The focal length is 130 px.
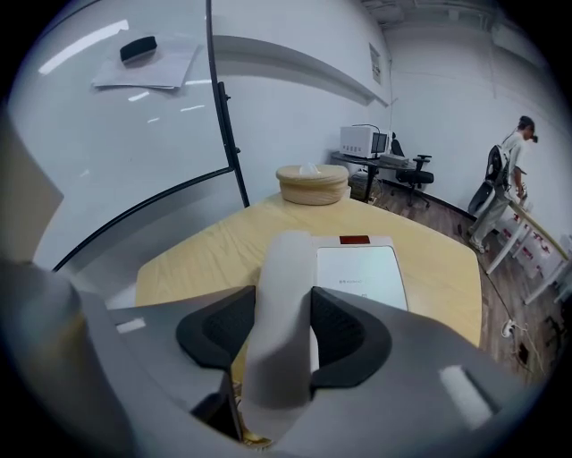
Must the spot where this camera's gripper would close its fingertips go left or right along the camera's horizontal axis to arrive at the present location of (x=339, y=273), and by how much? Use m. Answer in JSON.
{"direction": "right", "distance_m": 0.063}

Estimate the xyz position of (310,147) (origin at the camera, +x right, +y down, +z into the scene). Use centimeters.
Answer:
(20.6, -64.3, 101.9)

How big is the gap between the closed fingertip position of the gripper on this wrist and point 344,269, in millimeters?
75

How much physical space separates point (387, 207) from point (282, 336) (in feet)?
6.611

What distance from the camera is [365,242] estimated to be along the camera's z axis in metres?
0.150

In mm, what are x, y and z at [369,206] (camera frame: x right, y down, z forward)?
(222, -50, 322)

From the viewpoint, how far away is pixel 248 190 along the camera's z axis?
85.2 centimetres

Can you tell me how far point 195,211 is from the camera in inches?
25.99

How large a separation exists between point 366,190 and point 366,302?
142.0 centimetres

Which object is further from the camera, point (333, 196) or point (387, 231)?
point (333, 196)

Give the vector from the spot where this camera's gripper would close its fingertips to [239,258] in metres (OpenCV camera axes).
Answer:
(-0.079, 0.008, 0.132)

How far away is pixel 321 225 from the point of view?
28.1cm

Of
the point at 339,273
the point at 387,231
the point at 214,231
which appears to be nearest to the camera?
the point at 339,273

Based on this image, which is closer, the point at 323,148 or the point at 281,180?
the point at 281,180

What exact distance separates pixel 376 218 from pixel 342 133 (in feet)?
3.369

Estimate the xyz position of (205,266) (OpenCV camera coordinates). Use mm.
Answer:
(-153, 78, 230)

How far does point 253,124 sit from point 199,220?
2.104 ft

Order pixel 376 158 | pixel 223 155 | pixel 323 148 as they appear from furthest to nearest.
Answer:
pixel 323 148, pixel 376 158, pixel 223 155

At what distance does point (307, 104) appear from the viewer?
32.32 inches

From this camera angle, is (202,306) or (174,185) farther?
(174,185)

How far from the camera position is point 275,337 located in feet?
0.254

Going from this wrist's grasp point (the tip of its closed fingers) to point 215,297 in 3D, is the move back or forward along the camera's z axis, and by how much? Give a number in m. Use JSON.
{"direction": "back", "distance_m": 0.036}

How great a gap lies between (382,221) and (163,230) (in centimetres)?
92.5

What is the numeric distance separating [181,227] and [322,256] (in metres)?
0.787

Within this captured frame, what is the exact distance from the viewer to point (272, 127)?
762 millimetres

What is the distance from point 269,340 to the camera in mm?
77

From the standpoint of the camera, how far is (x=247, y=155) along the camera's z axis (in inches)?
29.43
